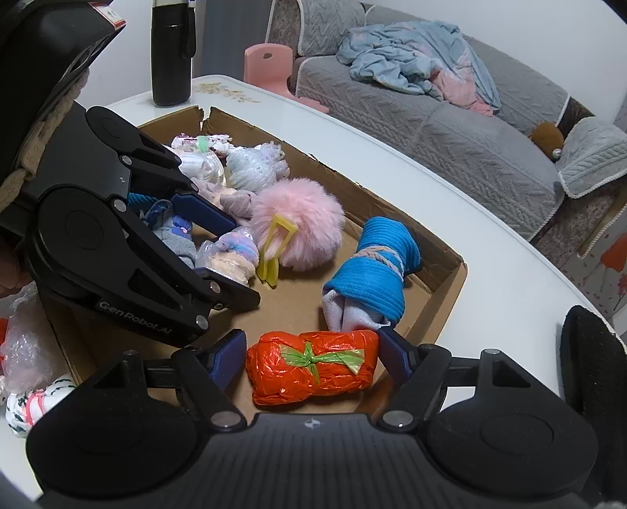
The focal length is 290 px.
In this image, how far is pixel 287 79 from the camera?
1.094m

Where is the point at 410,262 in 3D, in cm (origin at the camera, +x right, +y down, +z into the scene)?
(7.1, -0.4, 19.9)

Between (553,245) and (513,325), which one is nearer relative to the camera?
(513,325)

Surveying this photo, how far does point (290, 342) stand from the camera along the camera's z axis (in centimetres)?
14.4

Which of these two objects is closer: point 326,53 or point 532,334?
point 532,334

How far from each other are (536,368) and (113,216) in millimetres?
326

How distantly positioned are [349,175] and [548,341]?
291mm

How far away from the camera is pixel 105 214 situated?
0.091m

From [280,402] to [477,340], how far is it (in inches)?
6.80

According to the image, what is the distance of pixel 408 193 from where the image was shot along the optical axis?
0.321 metres

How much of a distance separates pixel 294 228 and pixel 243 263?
0.126ft

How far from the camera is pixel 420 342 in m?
0.139

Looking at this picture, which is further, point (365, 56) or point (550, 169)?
point (365, 56)

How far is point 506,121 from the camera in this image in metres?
1.075

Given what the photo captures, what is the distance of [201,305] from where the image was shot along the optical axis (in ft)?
0.409

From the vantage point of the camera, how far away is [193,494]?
0.106 ft

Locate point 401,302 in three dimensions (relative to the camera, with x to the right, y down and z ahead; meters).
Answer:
(0.053, 0.021, 0.166)
